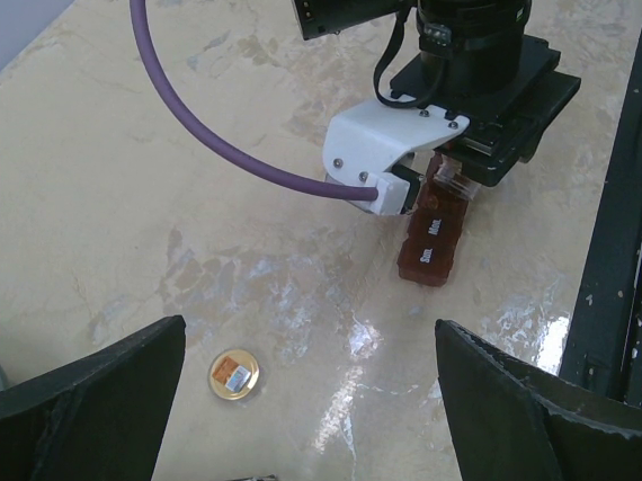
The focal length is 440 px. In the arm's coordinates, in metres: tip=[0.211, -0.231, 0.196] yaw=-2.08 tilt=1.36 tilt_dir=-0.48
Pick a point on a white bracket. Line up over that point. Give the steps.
White bracket: at (368, 136)
Going straight down, the gripper lands at: (362, 421)
Error right in the picture ≈ 0.024 m
Error up in the picture ≈ 0.120 m
Picture right, in the arm's axes = (cos(yaw), sin(yaw)) = (cos(-2.08), sin(-2.08)) = (-0.487, -0.873)
Picture up, in the arm's axes = (-sin(yaw), cos(yaw)) = (0.873, -0.487)
Move = error right · picture right + error up · picture up = 0.024 · (-0.487, -0.873) + 0.120 · (0.873, -0.487) = (0.093, -0.079) m
Target = tip + move = (0.211, -0.231) + (0.093, -0.079) = (0.304, -0.310) m
Length of the move = √(0.093² + (-0.079)²) = 0.122 m
Already lined up (within 0.02 m)? 0.122 ≥ 0.02, so no
